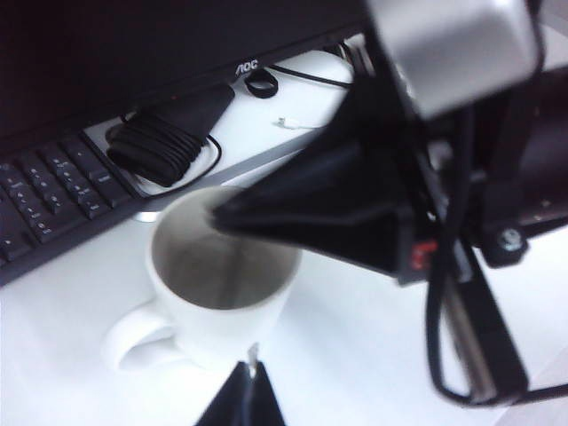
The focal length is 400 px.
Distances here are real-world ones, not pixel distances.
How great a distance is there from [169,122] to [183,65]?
8.0 cm

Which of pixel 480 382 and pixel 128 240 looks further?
pixel 128 240

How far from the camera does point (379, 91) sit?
0.157 m

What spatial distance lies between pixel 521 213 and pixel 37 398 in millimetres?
307

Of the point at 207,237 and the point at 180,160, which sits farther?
the point at 180,160

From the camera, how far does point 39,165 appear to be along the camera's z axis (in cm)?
35.0

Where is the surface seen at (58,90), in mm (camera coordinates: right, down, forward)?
(-158, -84, 274)

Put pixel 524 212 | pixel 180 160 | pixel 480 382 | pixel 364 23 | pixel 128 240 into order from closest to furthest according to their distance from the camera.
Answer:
pixel 480 382
pixel 524 212
pixel 128 240
pixel 180 160
pixel 364 23

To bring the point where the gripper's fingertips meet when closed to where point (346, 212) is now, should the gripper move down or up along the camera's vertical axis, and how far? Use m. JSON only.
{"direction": "up", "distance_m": 0.038}

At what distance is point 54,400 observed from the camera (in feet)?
0.886

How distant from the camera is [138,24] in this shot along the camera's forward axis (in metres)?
0.277

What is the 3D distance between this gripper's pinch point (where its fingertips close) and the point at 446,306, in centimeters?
7.8

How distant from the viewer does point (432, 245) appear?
0.460 ft

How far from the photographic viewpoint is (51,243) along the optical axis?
0.313 metres

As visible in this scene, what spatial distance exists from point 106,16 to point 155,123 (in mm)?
133

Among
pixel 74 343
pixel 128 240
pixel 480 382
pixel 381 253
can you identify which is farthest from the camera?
pixel 128 240

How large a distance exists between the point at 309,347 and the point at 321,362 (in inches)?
0.58

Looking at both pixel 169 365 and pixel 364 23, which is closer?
pixel 169 365

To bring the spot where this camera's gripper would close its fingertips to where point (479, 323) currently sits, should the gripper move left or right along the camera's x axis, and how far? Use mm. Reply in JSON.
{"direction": "right", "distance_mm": 70}

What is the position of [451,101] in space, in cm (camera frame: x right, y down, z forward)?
(3.8, -2.7, 9.6)

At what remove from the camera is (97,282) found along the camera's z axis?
1.062 feet

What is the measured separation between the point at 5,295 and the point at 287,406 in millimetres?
227

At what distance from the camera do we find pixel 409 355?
0.326m

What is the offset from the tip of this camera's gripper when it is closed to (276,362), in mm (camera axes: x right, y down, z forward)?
(-2, 75, 212)

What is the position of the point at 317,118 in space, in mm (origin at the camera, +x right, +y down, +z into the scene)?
(31, -115, 485)

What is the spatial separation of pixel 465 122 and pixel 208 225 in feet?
0.553

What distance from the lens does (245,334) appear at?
0.227m
